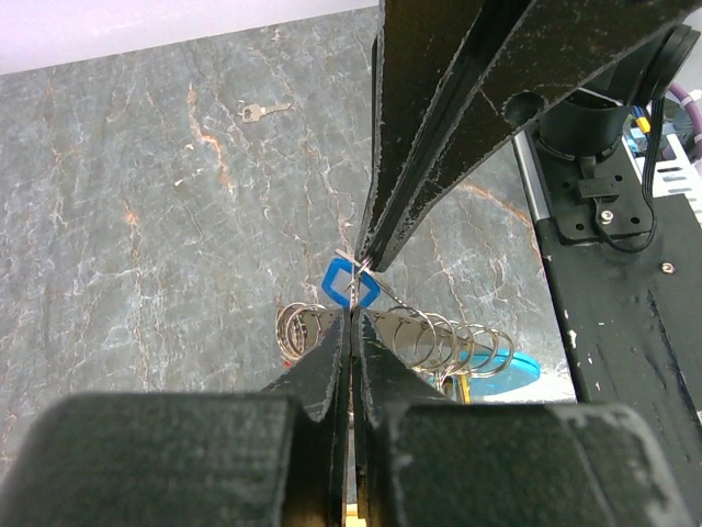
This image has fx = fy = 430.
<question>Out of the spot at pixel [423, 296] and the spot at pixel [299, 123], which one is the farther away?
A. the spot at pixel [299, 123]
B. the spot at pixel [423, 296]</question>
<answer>A.</answer>
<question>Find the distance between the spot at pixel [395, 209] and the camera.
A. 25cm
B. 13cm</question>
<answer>B.</answer>
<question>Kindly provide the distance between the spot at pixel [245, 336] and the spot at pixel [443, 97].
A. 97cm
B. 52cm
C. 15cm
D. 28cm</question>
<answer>D.</answer>
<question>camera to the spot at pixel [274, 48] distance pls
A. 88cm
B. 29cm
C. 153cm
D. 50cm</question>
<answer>D.</answer>
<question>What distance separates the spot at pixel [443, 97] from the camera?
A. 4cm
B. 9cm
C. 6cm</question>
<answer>B.</answer>
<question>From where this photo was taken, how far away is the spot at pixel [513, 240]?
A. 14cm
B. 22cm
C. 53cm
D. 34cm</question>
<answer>D.</answer>
